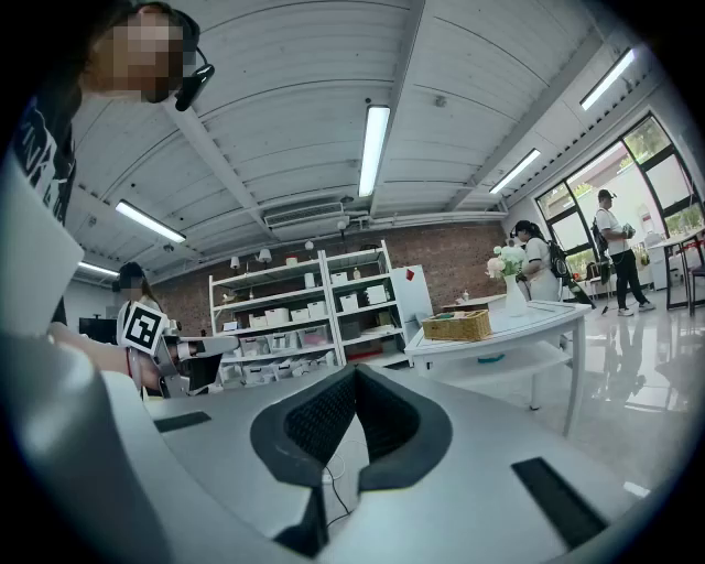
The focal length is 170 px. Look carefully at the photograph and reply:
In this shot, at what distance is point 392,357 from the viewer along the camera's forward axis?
2499mm

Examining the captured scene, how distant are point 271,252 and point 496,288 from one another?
5178mm

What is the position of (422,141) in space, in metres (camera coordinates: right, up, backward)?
(0.894, 1.923, -1.745)

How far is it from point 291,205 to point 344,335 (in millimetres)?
2284

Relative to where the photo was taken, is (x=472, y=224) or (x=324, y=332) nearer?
(x=324, y=332)

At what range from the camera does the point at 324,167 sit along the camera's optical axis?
1985 millimetres

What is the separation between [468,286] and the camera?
3.301 meters

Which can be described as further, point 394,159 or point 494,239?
point 494,239

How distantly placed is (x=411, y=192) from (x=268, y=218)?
2614 mm

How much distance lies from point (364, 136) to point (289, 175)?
1.213m

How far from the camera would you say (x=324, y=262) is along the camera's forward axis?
8.171 feet

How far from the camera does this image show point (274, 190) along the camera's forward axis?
2151 mm

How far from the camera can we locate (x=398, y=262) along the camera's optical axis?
3.285m

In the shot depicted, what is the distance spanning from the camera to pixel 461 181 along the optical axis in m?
2.593

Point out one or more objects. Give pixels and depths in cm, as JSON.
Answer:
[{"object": "box", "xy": [456, 325], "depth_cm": 61.0}]

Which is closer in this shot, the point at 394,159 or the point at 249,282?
the point at 394,159

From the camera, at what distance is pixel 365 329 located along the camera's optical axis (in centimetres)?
292.9

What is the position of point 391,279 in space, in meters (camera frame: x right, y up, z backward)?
(0.537, 0.071, -2.474)
